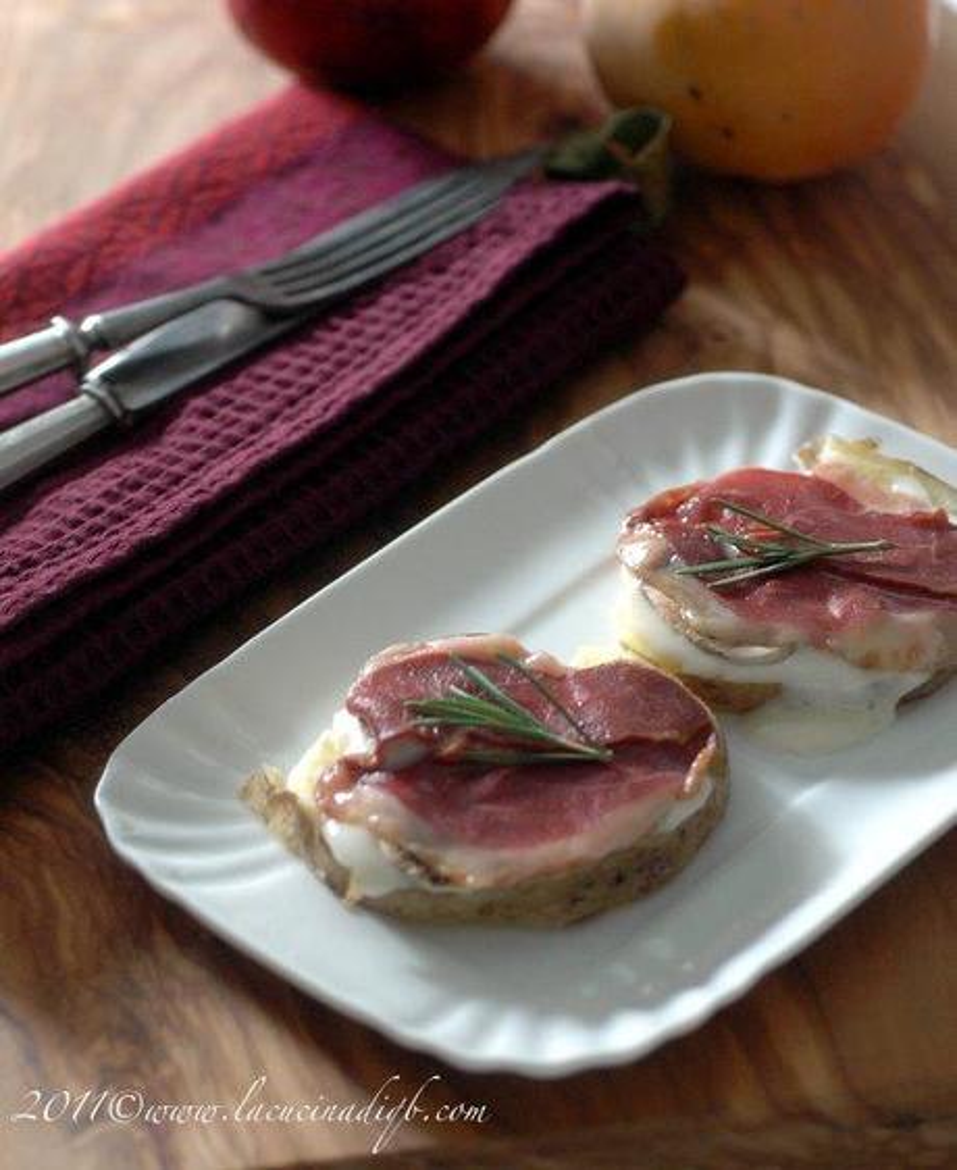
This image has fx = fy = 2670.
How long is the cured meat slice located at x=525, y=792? 2.8 in
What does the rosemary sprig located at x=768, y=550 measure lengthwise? 1.6 in
